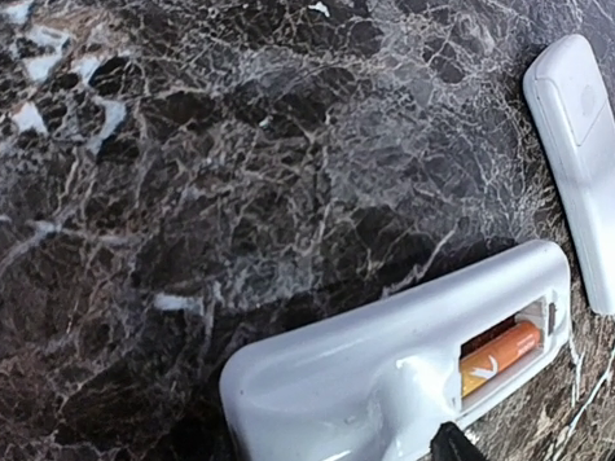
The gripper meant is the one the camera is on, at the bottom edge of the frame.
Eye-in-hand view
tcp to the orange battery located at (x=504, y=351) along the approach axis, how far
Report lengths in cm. 3.5 cm
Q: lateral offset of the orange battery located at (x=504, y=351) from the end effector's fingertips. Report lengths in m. Right 0.053 m
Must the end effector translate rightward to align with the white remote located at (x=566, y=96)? Yes
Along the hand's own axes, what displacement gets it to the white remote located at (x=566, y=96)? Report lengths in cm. Right 9.0 cm / up 6.7 cm / forward 9.3 cm
